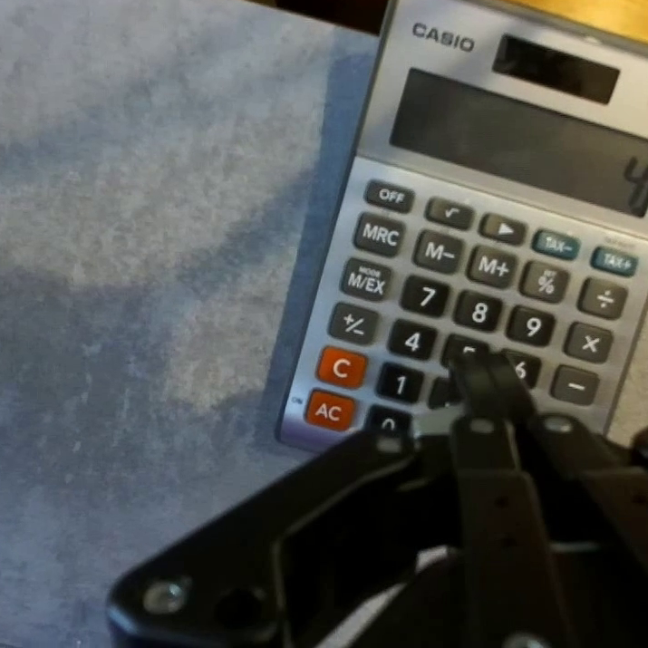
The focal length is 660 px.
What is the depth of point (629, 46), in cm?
19.2
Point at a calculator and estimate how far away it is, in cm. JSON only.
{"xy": [539, 123], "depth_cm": 20.0}
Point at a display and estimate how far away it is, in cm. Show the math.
Position in the image: (462, 125)
Edges: (518, 181), (540, 107)
Span in pixels = √((540 − 518)² + (181 − 107)²) = 77 px
Actual span ≈ 2.2 cm
Depth = focal length × actual span / span in pixels = 660 × 2.2 / 77 = 18.9 cm
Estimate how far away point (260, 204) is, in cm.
21.6
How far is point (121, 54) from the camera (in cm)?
21.1
